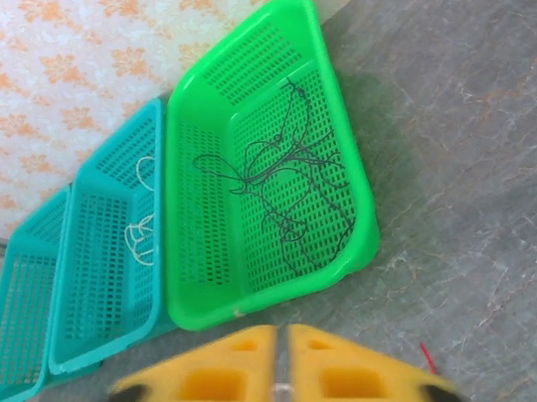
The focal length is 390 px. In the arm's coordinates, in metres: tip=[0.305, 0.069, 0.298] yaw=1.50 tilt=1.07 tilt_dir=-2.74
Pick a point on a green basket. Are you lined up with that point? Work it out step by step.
Green basket: pixel (268, 201)
Spot straight below the gripper: (522, 366)
Error right in the picture ≈ -0.244 m
Error up in the picture ≈ 0.201 m
Picture right, in the arm's axes = (cos(yaw), sin(yaw)) = (cos(1.50), sin(1.50)) = (0.071, 0.997)
Picture up, in the arm's axes = (-sin(yaw), cos(yaw)) = (-0.997, 0.071)
Move = error right × picture right + error up × picture up = -0.244 × (0.071, 0.997) + 0.201 × (-0.997, 0.071) = (-0.218, -0.229) m
Target = tip + move = (0.305, 0.069) + (-0.218, -0.229) = (0.087, -0.160) m
Distance to move = √((-0.218)² + (-0.229)²) = 0.316 m
Lined up (within 0.02 m)? 0.316 ≥ 0.02, so no
